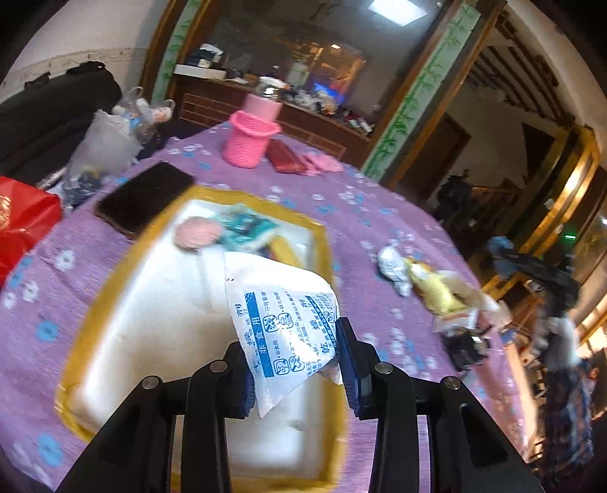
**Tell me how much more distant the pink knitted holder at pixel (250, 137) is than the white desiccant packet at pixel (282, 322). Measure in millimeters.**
272

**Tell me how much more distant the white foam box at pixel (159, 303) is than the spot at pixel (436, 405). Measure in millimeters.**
117

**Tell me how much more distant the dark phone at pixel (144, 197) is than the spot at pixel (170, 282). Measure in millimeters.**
43

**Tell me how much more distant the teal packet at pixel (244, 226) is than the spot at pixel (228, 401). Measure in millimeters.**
183

